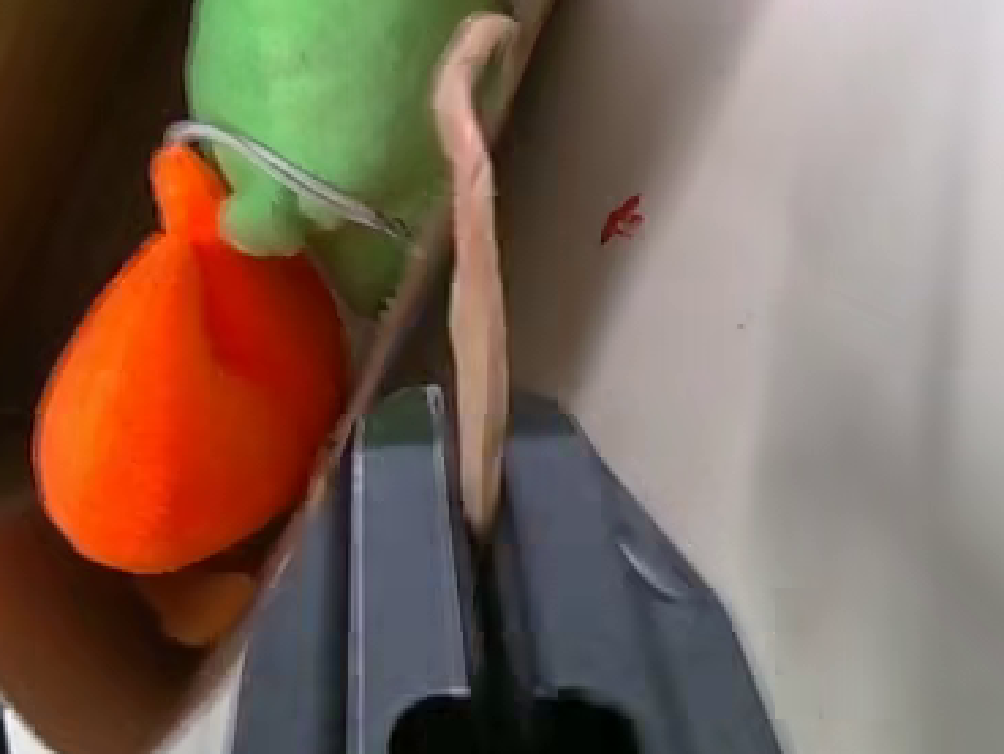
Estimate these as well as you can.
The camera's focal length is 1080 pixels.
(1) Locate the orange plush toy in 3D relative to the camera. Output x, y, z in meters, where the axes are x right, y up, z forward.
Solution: (-0.030, -0.009, 0.187)
